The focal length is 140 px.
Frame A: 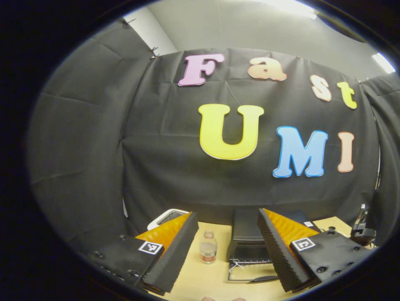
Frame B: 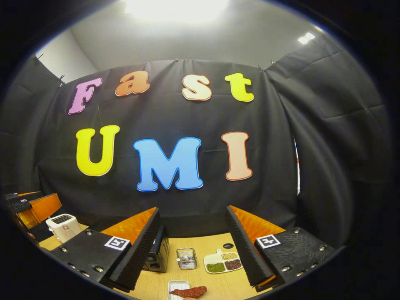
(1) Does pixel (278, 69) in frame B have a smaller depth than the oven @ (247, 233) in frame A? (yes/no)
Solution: No
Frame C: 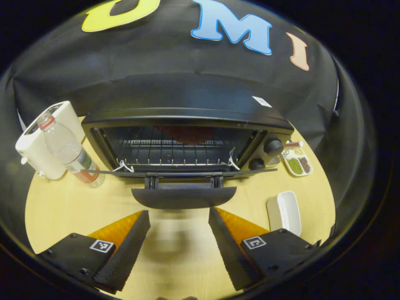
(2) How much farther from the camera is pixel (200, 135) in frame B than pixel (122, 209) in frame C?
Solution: 0.51m
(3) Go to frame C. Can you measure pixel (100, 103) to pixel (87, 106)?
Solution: 0.47m
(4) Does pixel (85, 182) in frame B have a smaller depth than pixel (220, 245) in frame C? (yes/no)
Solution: No
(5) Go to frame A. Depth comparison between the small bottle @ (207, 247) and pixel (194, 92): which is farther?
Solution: Pixel (194, 92)
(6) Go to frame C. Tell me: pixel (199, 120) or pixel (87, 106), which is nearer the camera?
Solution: Pixel (199, 120)
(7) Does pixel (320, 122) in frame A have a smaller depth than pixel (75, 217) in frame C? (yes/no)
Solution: No
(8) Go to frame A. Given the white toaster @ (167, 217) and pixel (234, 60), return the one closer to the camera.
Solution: The white toaster @ (167, 217)
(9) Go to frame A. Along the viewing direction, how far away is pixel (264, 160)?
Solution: 0.64m
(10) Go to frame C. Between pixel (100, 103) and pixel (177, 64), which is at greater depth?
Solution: Pixel (177, 64)
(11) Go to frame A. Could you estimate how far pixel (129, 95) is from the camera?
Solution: 0.76m
